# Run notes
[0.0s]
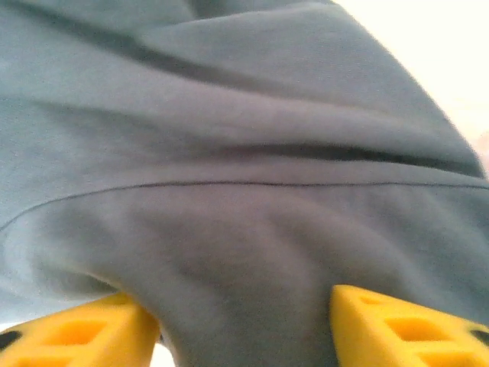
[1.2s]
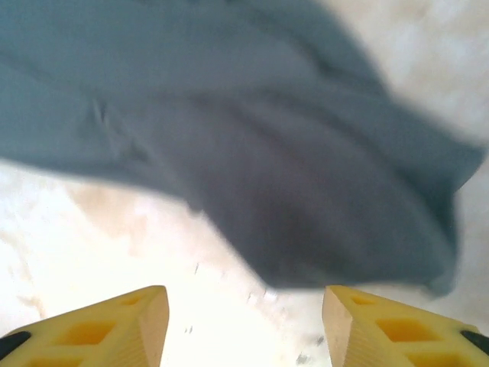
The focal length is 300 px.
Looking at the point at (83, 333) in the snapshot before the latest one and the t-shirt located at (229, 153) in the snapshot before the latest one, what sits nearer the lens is the point at (83, 333) in the snapshot before the latest one.
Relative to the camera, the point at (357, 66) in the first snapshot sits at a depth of 12 cm.
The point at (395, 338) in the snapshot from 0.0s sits 6 cm from the camera.
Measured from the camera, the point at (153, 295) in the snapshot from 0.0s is 8 cm away.
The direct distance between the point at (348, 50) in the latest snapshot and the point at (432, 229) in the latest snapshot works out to 13 cm.
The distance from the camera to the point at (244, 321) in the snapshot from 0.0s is 9 cm.
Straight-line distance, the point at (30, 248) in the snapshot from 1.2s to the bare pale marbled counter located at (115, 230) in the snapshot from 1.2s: 6 cm.
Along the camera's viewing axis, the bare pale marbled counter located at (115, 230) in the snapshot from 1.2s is 20 cm out.
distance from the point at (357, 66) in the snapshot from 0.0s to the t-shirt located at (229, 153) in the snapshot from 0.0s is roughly 6 cm
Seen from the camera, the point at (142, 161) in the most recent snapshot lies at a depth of 20 cm.
